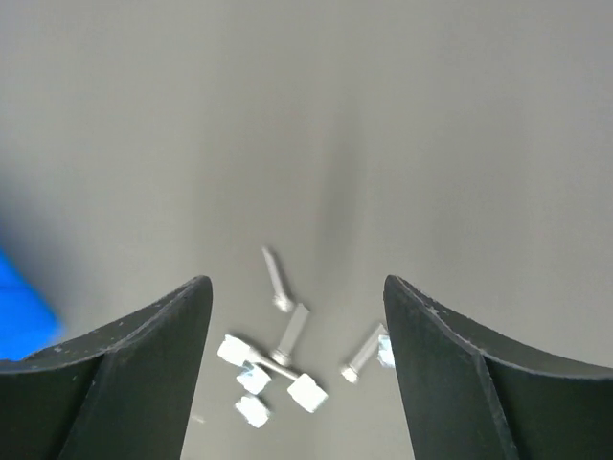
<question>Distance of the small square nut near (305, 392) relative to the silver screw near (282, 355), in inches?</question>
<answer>~1.3in</answer>
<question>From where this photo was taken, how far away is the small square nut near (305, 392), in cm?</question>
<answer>~29.1cm</answer>
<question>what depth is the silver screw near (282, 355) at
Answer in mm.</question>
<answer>~299mm</answer>
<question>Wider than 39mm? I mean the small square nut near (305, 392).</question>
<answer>nope</answer>
